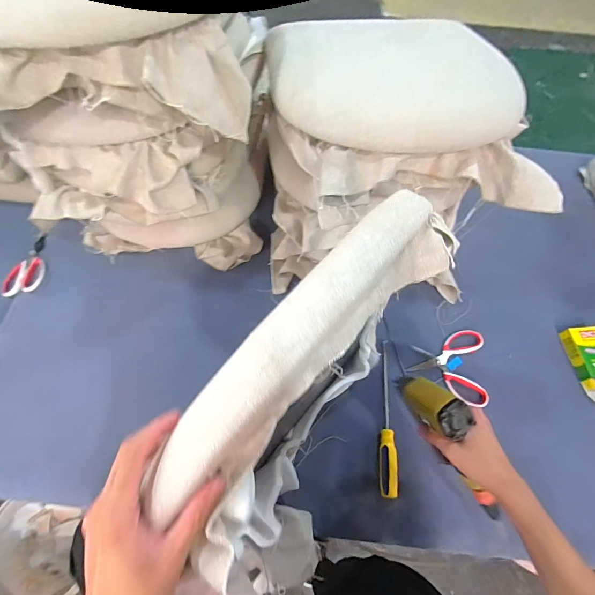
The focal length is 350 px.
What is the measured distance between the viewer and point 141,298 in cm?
81.0

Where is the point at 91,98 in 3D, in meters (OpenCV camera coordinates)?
(-0.284, -0.275, 0.481)

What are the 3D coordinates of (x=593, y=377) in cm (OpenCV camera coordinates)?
(60.6, 16.4, 71.3)

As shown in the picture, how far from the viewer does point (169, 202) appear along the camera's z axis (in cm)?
64.5

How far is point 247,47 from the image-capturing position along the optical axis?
75.2cm

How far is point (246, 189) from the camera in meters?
0.871

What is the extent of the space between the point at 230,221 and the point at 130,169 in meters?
0.291

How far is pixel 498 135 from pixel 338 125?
271mm

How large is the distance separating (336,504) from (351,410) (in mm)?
165

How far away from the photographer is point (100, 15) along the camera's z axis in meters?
0.431

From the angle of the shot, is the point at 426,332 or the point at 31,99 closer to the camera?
the point at 31,99

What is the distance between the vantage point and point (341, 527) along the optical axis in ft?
2.005

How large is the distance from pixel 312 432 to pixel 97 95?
2.131ft

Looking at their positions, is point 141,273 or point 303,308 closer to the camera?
point 303,308

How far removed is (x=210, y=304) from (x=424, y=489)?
0.570 meters

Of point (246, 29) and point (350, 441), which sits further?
point (246, 29)

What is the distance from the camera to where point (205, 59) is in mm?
525

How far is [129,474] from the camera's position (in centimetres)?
25.9

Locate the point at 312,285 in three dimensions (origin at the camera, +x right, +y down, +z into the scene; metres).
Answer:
(0.014, -0.010, 0.313)

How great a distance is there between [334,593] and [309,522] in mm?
100

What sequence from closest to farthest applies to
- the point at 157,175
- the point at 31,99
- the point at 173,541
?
the point at 173,541, the point at 31,99, the point at 157,175

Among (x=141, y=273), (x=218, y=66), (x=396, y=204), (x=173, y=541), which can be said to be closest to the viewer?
(x=173, y=541)

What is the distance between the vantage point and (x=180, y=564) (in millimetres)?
256
